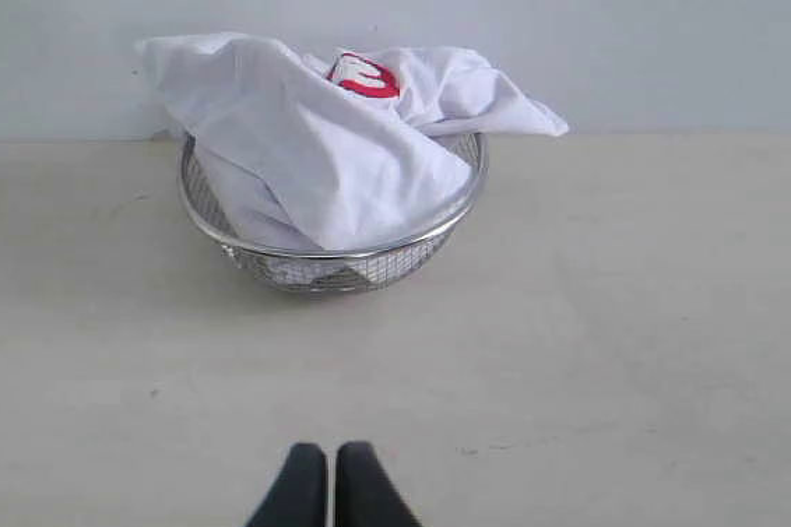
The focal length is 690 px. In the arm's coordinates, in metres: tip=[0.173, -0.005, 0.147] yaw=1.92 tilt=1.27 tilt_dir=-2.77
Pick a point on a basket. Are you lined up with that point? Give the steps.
Basket: at (331, 264)
Spot straight below the gripper: below the image
Error right in the image ≈ -0.010 m
Error up in the image ≈ 0.243 m
Image right, in the arm's axes = (cos(yaw), sin(yaw)) = (cos(1.92), sin(1.92)) = (-0.342, 0.940)
Image up, in the arm's axes = (-sin(yaw), cos(yaw)) = (-0.940, -0.342)
Move = error right · image right + error up · image up = -0.010 · (-0.342, 0.940) + 0.243 · (-0.940, -0.342) = (-0.225, -0.093) m
Goal = tip + move = (0.173, -0.005) + (-0.225, -0.093) = (-0.052, -0.098) m
Length of the move = √((-0.225)² + (-0.093)²) = 0.243 m
Lined up (within 0.02 m)? 0.243 ≥ 0.02, so no
